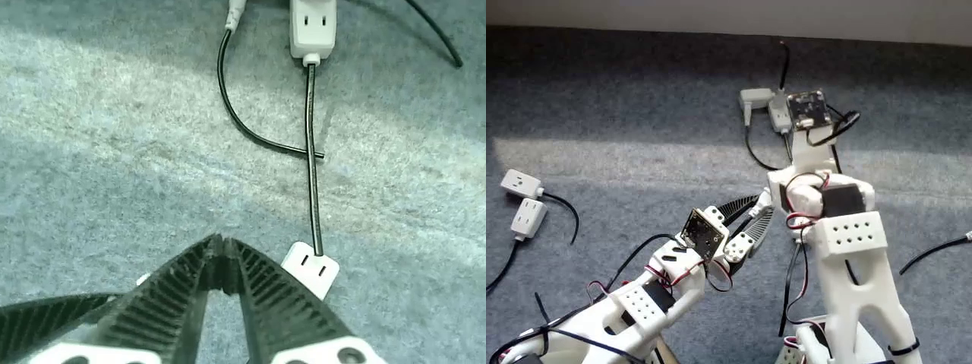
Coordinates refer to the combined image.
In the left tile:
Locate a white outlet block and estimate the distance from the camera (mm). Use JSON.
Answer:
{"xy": [310, 23], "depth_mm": 224}

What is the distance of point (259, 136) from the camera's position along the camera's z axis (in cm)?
22.9

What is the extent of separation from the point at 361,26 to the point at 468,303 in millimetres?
202

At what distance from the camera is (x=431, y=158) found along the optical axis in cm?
23.4

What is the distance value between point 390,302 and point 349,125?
0.393 feet

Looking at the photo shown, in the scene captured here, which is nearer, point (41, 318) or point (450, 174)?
point (41, 318)

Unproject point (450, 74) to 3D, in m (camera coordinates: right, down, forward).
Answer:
(0.140, -0.077, 0.244)

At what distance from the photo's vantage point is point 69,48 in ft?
0.772

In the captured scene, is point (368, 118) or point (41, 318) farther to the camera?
point (368, 118)

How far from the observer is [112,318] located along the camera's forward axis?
0.080 metres

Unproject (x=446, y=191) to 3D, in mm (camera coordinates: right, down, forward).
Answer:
(131, 7, 232)

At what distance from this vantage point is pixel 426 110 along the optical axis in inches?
9.42

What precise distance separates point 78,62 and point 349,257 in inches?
8.84

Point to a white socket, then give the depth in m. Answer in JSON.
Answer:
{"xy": [310, 269], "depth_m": 0.204}

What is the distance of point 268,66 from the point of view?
0.239 m

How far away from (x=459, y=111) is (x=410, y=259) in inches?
4.30

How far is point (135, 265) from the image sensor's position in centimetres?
21.8

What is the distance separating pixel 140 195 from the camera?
0.224 m

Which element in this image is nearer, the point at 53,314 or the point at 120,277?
the point at 53,314
